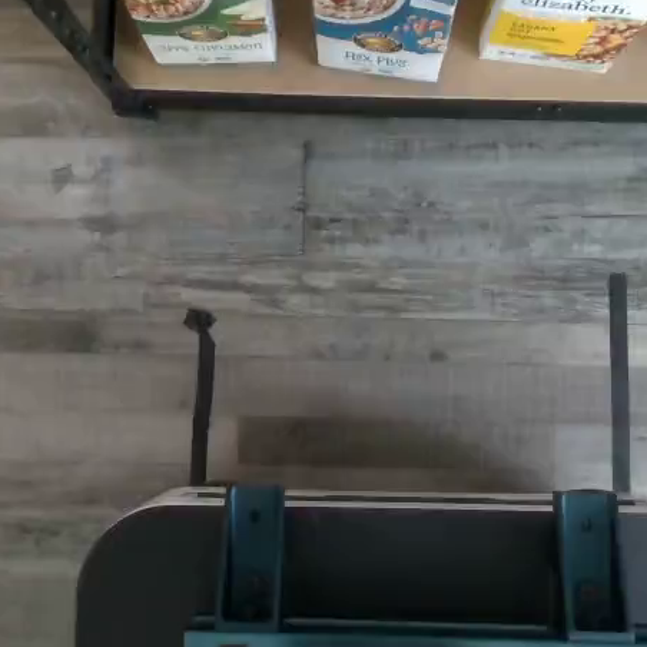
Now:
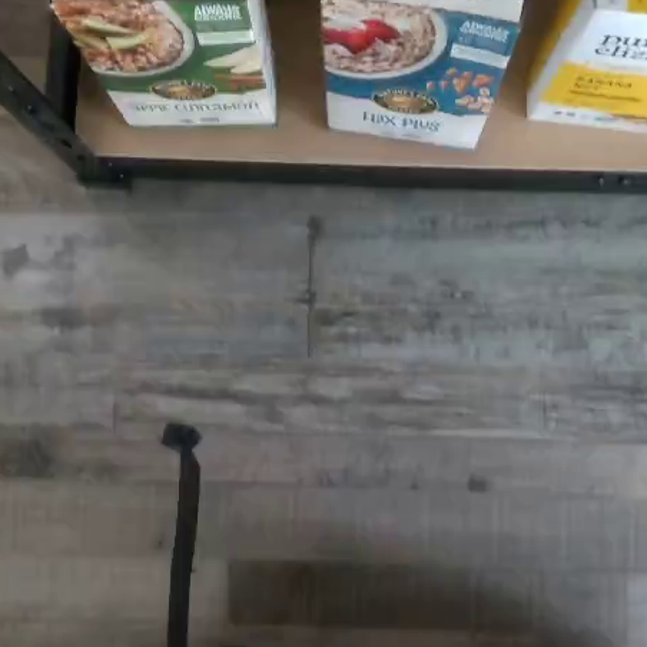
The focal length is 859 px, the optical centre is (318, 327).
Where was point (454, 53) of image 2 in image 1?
[413, 3]
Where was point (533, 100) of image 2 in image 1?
[483, 43]
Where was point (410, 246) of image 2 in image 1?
[385, 165]
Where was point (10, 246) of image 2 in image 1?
[58, 166]
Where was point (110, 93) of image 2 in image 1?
[145, 36]
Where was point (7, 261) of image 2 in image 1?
[56, 178]
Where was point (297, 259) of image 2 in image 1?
[293, 176]
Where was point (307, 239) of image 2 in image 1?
[301, 159]
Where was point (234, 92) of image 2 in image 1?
[242, 35]
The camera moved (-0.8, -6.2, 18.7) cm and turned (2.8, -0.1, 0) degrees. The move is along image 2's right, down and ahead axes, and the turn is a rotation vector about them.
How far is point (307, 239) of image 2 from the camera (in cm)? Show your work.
In image 1: (301, 159)
Lens distortion: small
Without the rotation = (301, 159) rotated by (-2.8, 0.1, 0) degrees = (303, 202)
Disparity in y = 202 - 239 = -37 px
Pixels from centre = 202 - 327 = -125 px
Depth = (focal length · move down - pixels from centre · move ahead) / disparity = (859 · (-6.2) - (-125) · 18.7) / (-37) = (-5325.8 - (-2337.5)) / (-37) = -2988.3 / (-37) = 80.8 cm
